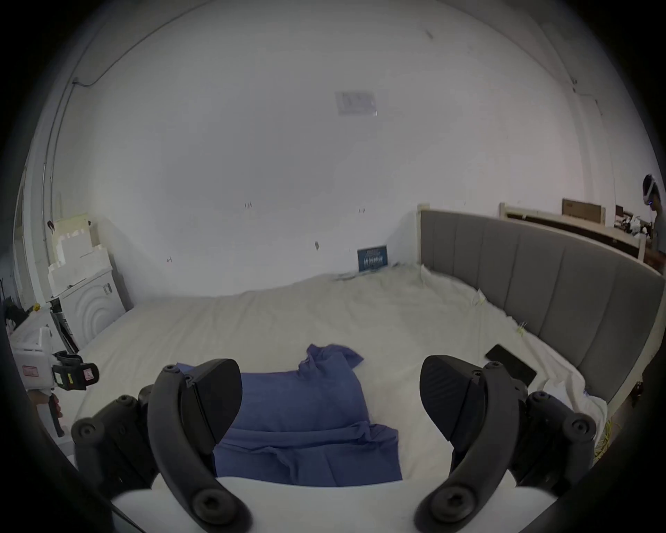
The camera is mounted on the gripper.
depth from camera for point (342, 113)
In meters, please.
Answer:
0.868 meters
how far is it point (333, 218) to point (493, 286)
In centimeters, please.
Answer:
81.9 centimeters
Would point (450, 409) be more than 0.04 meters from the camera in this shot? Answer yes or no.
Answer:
Yes
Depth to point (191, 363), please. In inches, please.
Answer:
18.5 inches
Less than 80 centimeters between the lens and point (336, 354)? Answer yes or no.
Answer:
Yes
